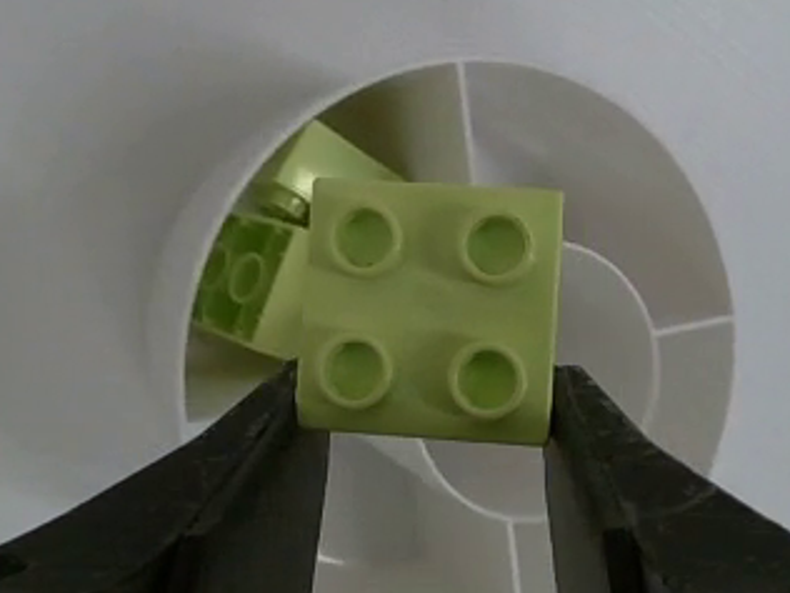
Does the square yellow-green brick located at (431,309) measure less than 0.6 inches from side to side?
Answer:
nope
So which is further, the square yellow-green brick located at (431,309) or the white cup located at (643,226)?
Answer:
white cup
